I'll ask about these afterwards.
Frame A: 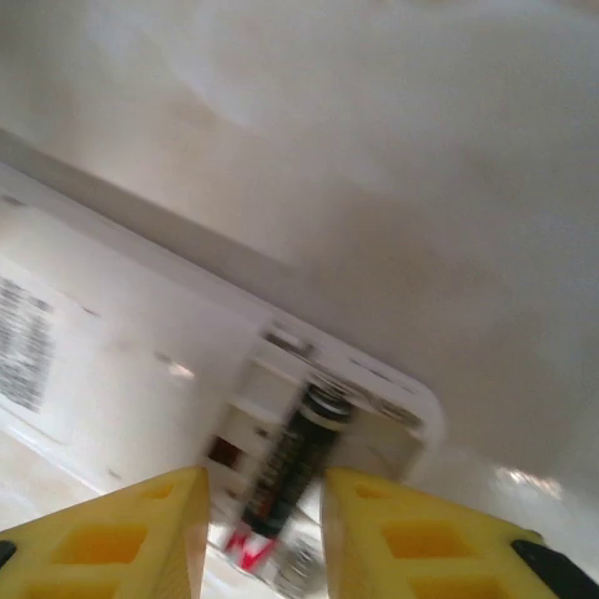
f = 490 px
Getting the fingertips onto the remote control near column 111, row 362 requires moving 1in to the left, 1in up and 0in forward.
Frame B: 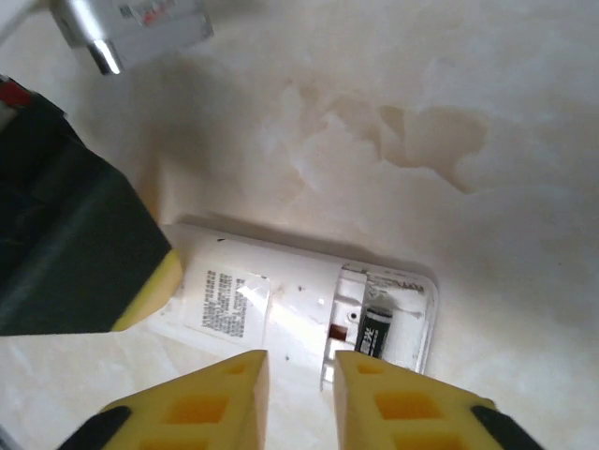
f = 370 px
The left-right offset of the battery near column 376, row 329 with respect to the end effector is 1in to the right.
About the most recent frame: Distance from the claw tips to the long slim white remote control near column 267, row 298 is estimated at 2in.
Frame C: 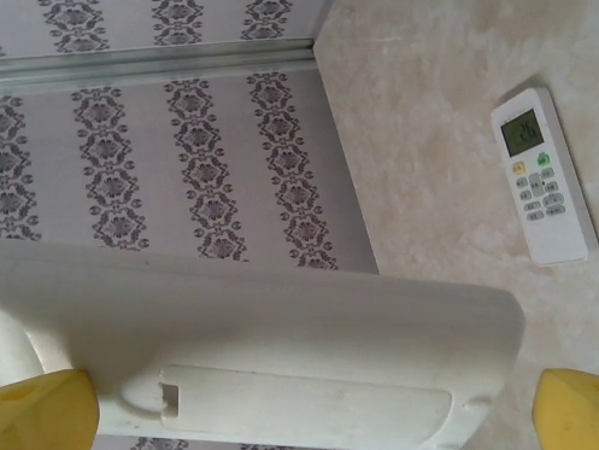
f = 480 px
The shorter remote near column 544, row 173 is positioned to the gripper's right.
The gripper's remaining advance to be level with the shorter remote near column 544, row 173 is 10in.
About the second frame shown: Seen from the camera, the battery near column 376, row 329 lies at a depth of 5in.
